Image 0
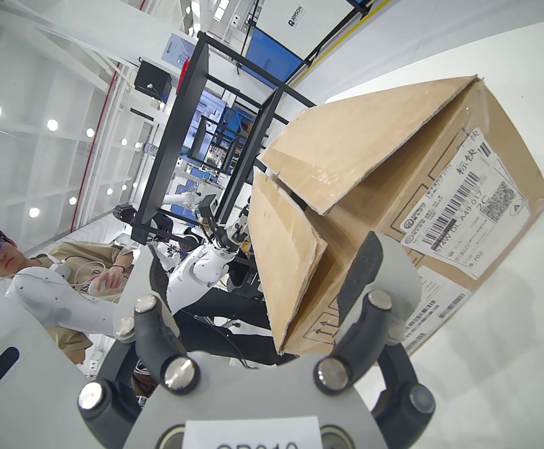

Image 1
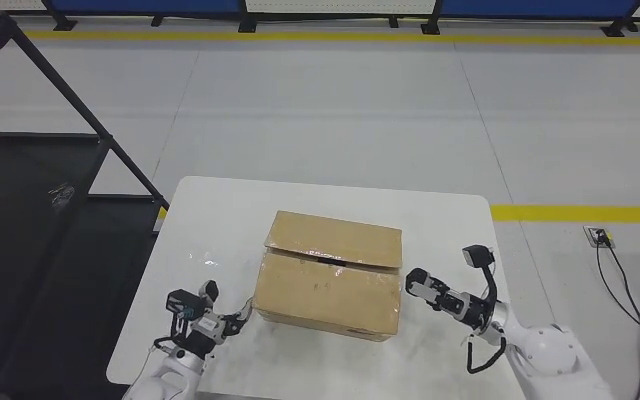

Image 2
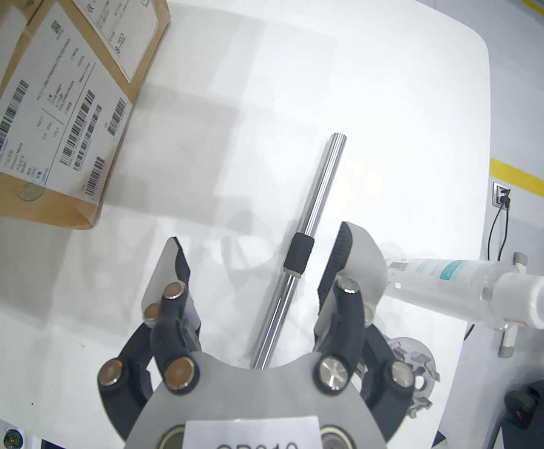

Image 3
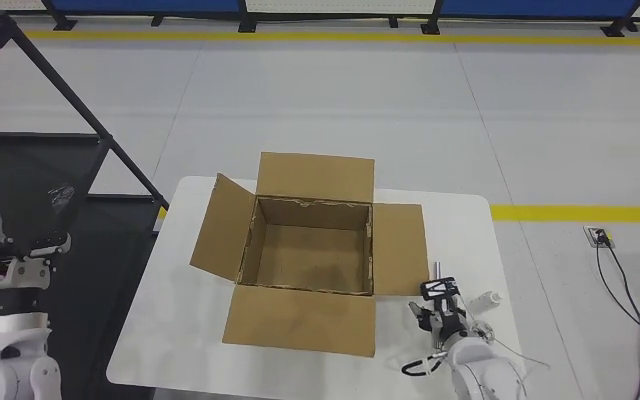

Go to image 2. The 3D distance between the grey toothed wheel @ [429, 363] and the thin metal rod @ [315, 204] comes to 5.7 inches.
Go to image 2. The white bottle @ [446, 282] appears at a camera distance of 5.1 inches.
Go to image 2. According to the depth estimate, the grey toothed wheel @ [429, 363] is 5.3 inches from the camera.
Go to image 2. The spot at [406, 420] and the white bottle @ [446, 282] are 6.6 inches apart.
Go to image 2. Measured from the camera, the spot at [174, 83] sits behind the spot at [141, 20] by 1.6 inches.
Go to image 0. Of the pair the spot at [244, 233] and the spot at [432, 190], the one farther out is the spot at [244, 233].
